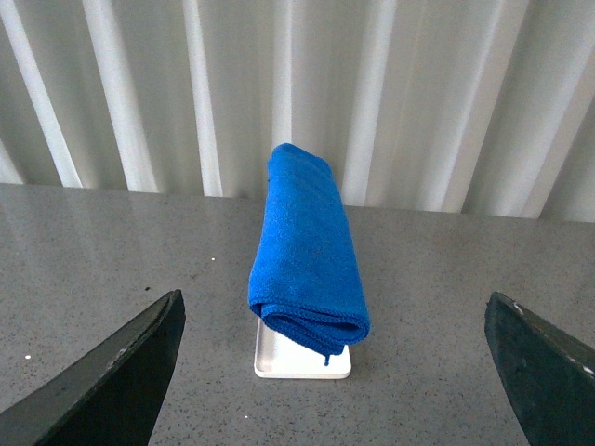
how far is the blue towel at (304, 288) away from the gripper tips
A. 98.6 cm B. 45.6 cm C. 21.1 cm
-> C. 21.1 cm
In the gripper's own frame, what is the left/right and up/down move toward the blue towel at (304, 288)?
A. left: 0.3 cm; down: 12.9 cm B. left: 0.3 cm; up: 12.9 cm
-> A. left: 0.3 cm; down: 12.9 cm
